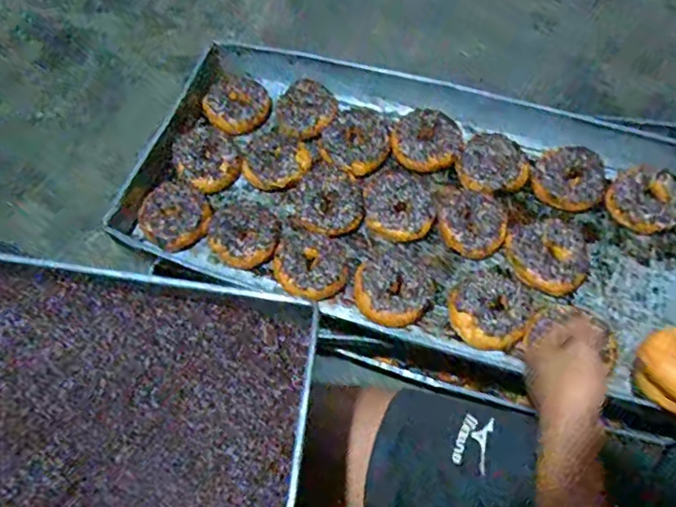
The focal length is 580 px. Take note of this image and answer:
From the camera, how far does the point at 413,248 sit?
30.25 inches

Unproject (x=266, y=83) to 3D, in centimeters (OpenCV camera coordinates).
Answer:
(-11.3, -26.7, 90.5)

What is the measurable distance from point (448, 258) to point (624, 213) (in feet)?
0.834

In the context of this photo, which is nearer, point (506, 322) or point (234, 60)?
point (506, 322)

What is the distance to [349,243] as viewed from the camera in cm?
77.3

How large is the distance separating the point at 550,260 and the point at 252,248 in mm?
393

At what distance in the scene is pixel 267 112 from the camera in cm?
89.8

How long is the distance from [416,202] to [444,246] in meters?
0.074

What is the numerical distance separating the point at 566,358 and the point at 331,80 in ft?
1.964

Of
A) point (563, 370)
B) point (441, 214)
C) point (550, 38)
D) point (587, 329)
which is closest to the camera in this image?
point (563, 370)

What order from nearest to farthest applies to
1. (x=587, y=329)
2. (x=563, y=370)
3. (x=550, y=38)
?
(x=563, y=370) → (x=587, y=329) → (x=550, y=38)

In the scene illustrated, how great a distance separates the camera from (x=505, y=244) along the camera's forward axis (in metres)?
0.767

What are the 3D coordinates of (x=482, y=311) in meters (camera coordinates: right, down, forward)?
(0.179, 0.071, 0.712)

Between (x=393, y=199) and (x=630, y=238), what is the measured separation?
1.066ft

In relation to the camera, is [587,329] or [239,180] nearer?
[587,329]

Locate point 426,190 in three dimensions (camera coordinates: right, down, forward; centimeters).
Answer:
(12.4, -8.8, 81.2)

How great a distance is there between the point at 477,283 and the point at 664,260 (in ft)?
0.858

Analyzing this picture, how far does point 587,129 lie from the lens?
0.834 meters

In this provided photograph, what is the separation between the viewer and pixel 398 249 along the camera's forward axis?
0.764 m

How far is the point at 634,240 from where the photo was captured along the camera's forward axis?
0.779 m

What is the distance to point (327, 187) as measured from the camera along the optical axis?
2.658 feet

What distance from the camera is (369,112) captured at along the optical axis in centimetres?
89.8

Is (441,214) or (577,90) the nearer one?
(441,214)
